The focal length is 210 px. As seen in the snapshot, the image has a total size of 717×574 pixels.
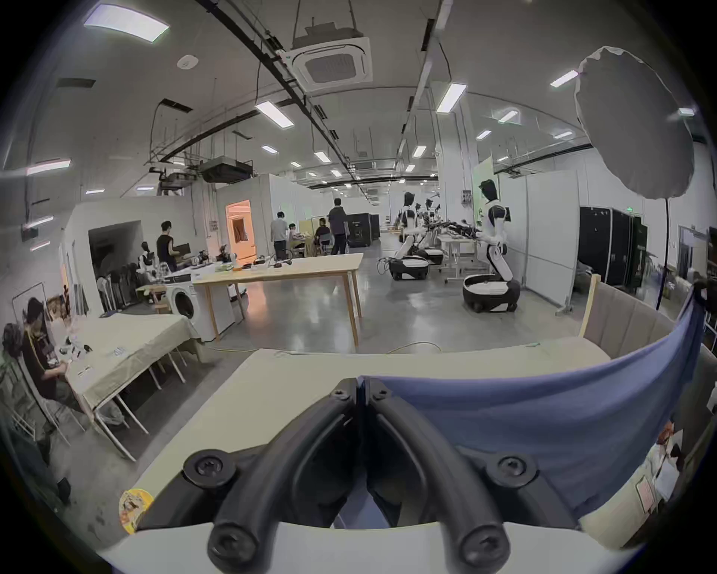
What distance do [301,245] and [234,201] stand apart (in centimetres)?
295.7

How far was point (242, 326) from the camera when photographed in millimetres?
2497

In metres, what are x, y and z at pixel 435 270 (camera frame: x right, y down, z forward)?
(1.594, -0.358, 4.225)

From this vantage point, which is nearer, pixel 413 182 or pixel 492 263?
pixel 492 263

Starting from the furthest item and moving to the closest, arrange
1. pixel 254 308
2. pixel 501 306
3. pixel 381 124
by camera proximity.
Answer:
pixel 381 124, pixel 254 308, pixel 501 306

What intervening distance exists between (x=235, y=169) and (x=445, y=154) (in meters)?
6.06

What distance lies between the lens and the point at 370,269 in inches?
190.41

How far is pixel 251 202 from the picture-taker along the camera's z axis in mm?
6040

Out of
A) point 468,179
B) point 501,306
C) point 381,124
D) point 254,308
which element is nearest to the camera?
point 501,306

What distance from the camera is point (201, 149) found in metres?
4.62

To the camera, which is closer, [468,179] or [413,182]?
[468,179]

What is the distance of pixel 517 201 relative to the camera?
2.64 m

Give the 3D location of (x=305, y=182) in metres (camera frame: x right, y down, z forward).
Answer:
(-2.013, -3.964, 7.212)

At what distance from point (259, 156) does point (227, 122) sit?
3.13 m

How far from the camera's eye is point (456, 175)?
186.88 inches

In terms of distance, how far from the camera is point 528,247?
2546mm

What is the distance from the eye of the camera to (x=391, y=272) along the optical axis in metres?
3.75

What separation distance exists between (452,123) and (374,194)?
3.54 m

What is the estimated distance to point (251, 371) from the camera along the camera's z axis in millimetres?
928

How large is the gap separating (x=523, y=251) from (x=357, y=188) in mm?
5737

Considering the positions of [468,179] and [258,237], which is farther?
[258,237]

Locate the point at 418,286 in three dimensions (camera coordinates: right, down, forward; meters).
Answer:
(0.999, -0.026, 3.454)

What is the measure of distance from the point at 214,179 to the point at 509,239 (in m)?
7.76
